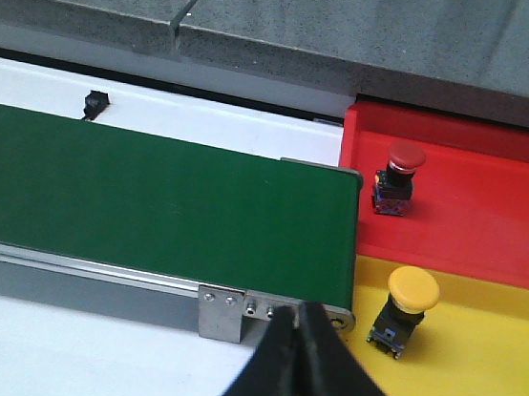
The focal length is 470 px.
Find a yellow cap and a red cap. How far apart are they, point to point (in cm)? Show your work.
Yellow cap: pixel (412, 286), depth: about 34.4 cm
Red cap: pixel (407, 156), depth: about 45.4 cm
Difference across the image: about 11.0 cm
Depth difference = 45.4 - 34.4 = 11.0 cm
Straight-line distance = sqrt(difference across the image^2 + depth difference^2) = sqrt(11.0^2 + 11.0^2) = 15.6 cm
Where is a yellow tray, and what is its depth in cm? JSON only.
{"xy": [500, 371], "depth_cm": 38.9}
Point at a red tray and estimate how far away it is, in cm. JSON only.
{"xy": [508, 209], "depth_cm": 53.4}
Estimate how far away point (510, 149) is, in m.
0.589
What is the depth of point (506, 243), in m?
0.495
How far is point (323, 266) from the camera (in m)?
0.356
